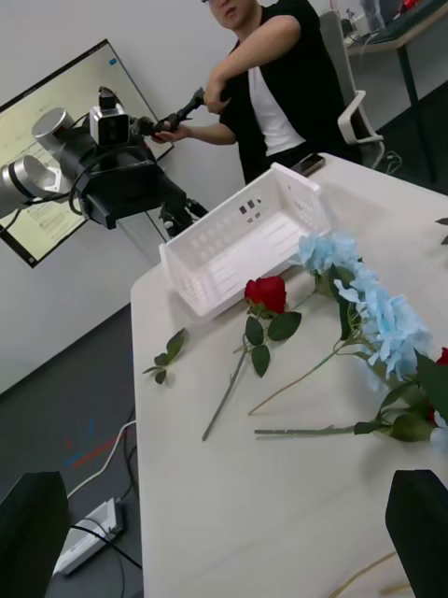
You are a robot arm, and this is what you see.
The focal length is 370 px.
(1) Determine the distance from the power strip at (77, 547) to the blue flower at (315, 249). Roughly is fine.
Solution: 1.59 metres.
(2) width of the red rose at (273, 293)? Roughly is fine.
Solution: 0.05 metres.
(3) Tell me the actual length of the red rose at (273, 293). Roughly is fine.
Solution: 0.08 metres.
(4) camera to the red rose at (273, 293) distance pls
Roughly is fine.
Solution: 0.67 metres.
(5) The blue flower at (315, 249) and the power strip: which one is nearer to the camera?
Solution: The blue flower.
